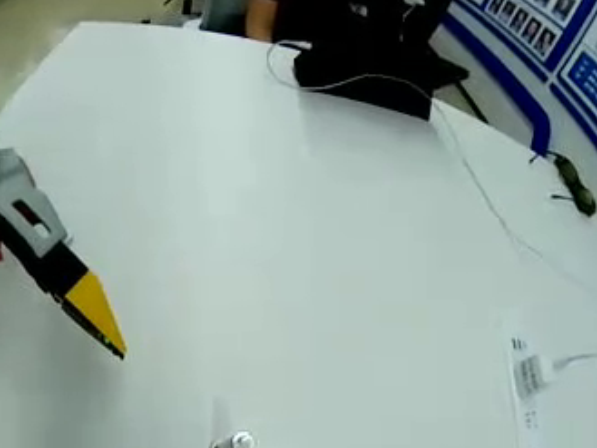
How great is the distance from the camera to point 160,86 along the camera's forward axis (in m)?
0.416

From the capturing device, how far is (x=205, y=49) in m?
0.510

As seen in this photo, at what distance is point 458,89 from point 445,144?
9.714 feet

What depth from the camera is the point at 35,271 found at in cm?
15.7

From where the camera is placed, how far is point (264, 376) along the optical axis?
0.799 ft

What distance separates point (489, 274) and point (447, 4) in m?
2.009

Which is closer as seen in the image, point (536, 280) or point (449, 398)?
point (449, 398)

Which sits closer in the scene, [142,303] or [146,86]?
[142,303]

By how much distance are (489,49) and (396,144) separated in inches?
117.30

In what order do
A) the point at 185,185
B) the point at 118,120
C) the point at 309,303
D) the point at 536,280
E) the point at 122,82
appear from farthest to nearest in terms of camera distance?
1. the point at 536,280
2. the point at 122,82
3. the point at 118,120
4. the point at 185,185
5. the point at 309,303

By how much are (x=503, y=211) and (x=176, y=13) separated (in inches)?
101.78

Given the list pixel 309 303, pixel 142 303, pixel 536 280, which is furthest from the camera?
pixel 536 280

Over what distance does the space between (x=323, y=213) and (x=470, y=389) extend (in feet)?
0.701

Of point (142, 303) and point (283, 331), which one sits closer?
point (142, 303)

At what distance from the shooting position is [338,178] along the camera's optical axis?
0.403 m

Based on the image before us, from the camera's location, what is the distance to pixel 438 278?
0.366m

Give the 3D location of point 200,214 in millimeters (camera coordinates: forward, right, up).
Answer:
(311, -81, 8)

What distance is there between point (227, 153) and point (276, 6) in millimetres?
616

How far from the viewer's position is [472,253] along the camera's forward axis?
0.416 metres

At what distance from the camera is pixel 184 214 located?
1.002 ft

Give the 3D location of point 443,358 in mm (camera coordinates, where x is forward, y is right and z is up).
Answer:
(308, 134, -111)

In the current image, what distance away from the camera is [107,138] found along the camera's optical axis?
334 mm

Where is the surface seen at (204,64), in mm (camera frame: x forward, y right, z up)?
(478, -116, 221)
